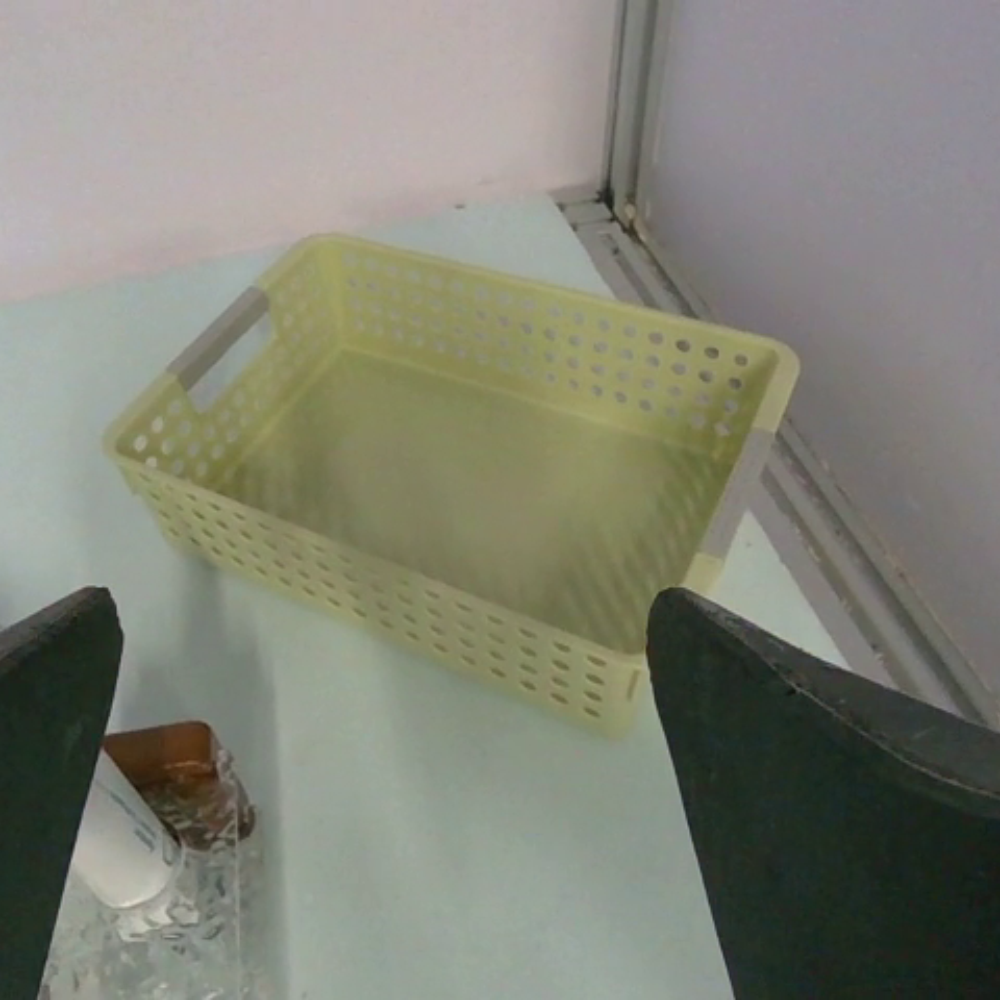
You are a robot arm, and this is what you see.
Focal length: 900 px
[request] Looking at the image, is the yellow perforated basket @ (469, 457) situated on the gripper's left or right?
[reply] Right, judging by the image.
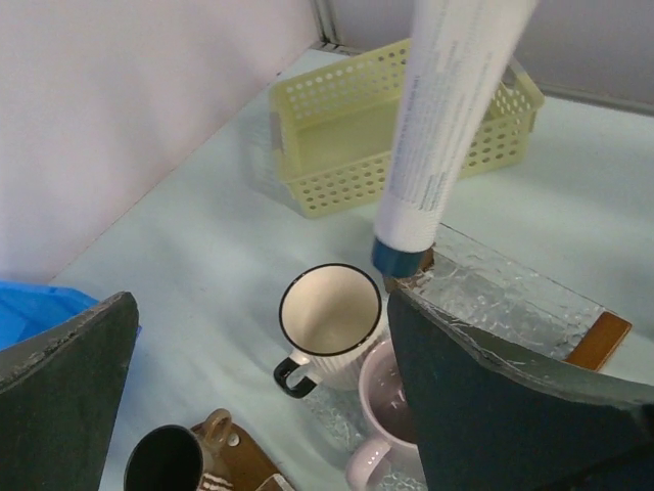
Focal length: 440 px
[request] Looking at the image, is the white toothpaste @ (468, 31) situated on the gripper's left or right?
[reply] Right, judging by the image.
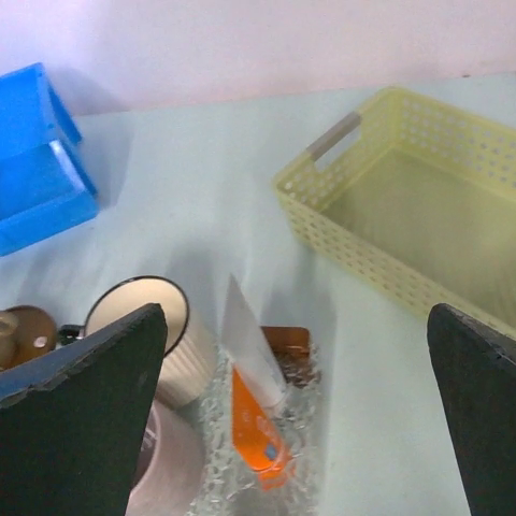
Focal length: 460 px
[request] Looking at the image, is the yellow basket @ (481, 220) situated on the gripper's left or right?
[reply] Right, judging by the image.
